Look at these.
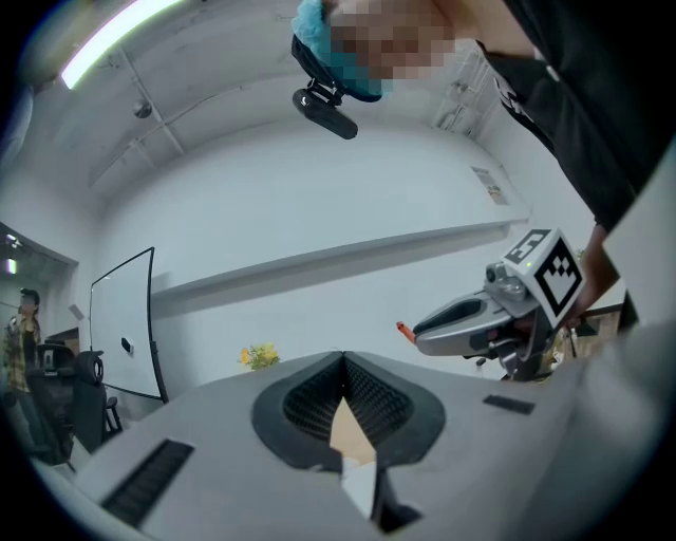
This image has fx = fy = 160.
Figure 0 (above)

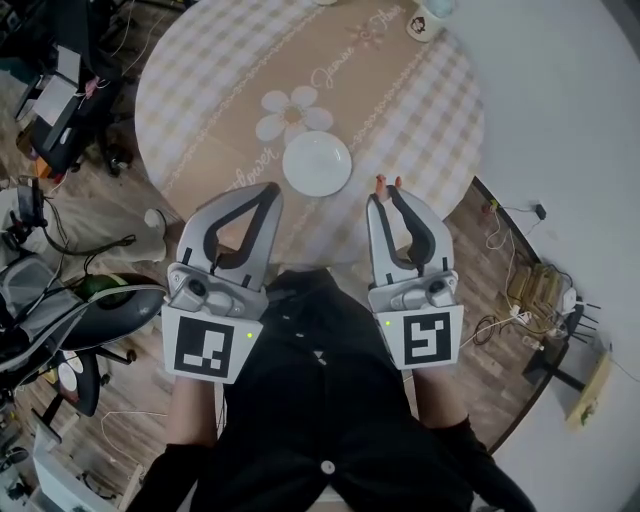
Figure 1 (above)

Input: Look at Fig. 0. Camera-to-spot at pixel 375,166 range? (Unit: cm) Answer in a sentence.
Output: The estimated depth of the spot at pixel 375,166 from the camera is 109.5 centimetres.
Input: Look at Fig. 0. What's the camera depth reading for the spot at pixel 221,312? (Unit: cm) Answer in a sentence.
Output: The camera is separated from the spot at pixel 221,312 by 87.4 centimetres.
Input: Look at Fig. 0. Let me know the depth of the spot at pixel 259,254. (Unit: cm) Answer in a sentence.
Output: From the lens, the spot at pixel 259,254 is about 84.2 centimetres away.
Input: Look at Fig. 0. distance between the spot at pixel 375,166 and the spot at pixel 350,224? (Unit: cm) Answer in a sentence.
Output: A string stretched from the spot at pixel 375,166 to the spot at pixel 350,224 would measure 60.2 centimetres.
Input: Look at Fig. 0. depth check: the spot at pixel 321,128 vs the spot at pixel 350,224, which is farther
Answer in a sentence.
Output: Between the spot at pixel 350,224 and the spot at pixel 321,128, the one that lies farther from the camera is the spot at pixel 321,128.
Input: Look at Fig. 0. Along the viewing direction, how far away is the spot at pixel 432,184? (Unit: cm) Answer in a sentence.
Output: The depth of the spot at pixel 432,184 is 111.3 centimetres.
